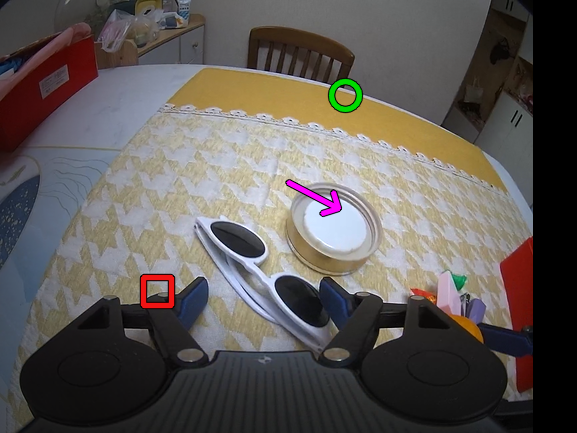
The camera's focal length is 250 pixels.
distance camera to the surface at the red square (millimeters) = 155
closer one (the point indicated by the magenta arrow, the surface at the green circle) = point indicated by the magenta arrow
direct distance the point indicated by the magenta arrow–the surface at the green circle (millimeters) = 323
